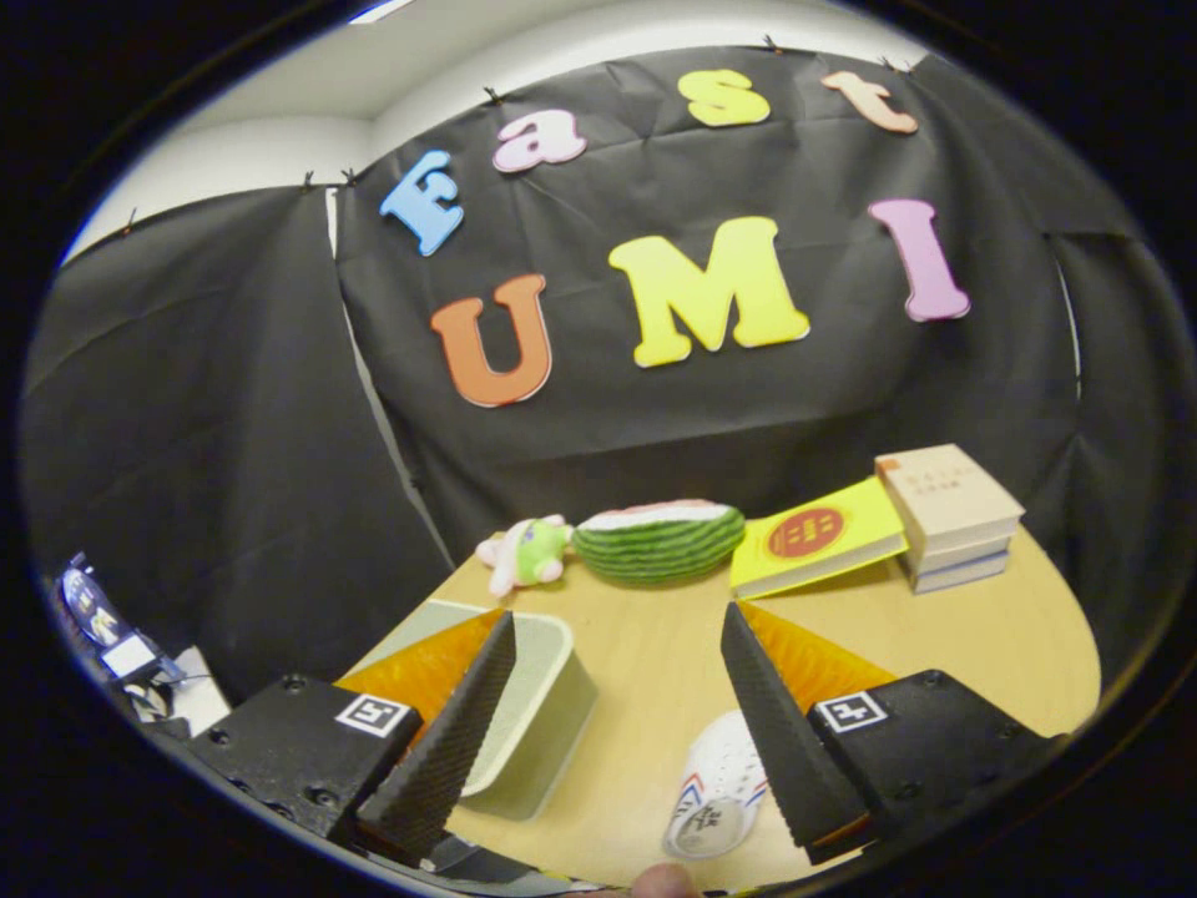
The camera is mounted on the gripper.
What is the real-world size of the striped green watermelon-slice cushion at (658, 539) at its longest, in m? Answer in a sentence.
The estimate for the length of the striped green watermelon-slice cushion at (658, 539) is 0.283 m.
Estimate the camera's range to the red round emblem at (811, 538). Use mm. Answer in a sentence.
The red round emblem at (811, 538) lies at roughly 549 mm from the camera.
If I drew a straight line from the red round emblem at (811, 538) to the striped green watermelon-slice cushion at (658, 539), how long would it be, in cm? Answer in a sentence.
The 3D distance between the red round emblem at (811, 538) and the striped green watermelon-slice cushion at (658, 539) comes to 23.6 cm.
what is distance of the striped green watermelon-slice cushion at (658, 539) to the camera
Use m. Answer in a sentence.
The z-distance from the camera to the striped green watermelon-slice cushion at (658, 539) is 0.596 m.
